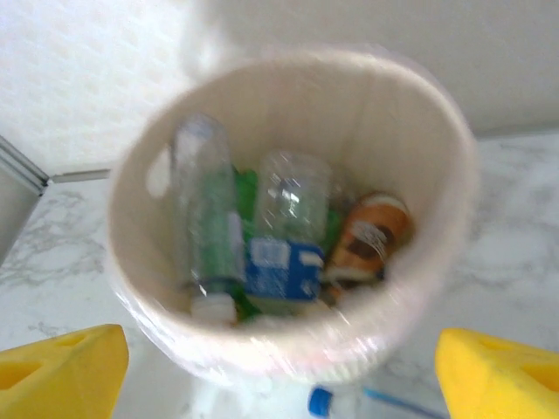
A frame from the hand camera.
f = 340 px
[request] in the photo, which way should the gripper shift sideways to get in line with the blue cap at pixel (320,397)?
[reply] right
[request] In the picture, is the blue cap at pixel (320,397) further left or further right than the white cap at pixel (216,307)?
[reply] right
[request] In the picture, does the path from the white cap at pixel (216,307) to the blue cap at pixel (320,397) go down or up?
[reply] down
